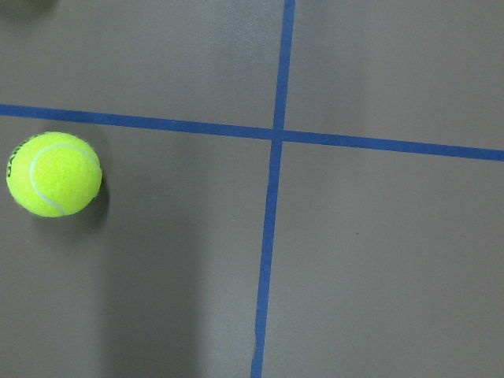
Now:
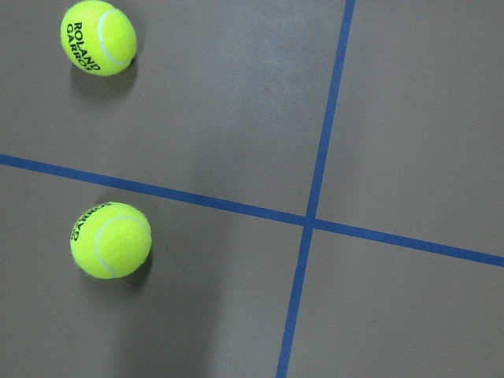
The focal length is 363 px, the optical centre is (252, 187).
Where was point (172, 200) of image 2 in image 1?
[122, 127]
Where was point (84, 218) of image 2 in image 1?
[16, 151]
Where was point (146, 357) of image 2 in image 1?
[118, 296]
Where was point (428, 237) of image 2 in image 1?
[411, 137]
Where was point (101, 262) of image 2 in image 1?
[41, 197]
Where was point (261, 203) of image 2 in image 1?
[221, 119]
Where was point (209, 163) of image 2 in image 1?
[157, 80]
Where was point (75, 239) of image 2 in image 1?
[9, 174]
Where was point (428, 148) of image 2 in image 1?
[405, 36]
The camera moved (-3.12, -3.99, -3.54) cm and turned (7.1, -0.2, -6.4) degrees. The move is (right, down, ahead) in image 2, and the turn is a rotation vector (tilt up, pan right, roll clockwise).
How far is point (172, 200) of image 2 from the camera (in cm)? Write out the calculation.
Same point in image 1: (122, 127)
Lens distortion: small
With the camera's turn undone = (122, 127) rotated by (-7.1, 0.2, 6.4) degrees = (130, 159)
Shift in x = 130 − 172 = -42 px
Pixels from centre = 130 − 252 = -122 px
Depth = (focal length × move right − pixels from centre × move ahead) / shift = (363 × (-3.12) − (-122) × (-3.54)) / (-42) = (-1132.56 − 431.88) / (-42) = -1564.44 / (-42) = 37.2 cm
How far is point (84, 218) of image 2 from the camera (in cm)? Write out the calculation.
Same point in image 1: (16, 151)
Lens distortion: small
With the camera's turn undone = (16, 151) rotated by (-7.1, 0.2, 6.4) degrees = (23, 170)
Shift in x = 23 − 84 = -61 px
Pixels from centre = 23 − 252 = -229 px
Depth = (focal length × move right − pixels from centre × move ahead) / shift = (363 × (-3.12) − (-229) × (-3.54)) / (-61) = (-1132.56 − 810.66) / (-61) = -1943.22 / (-61) = 31.9 cm
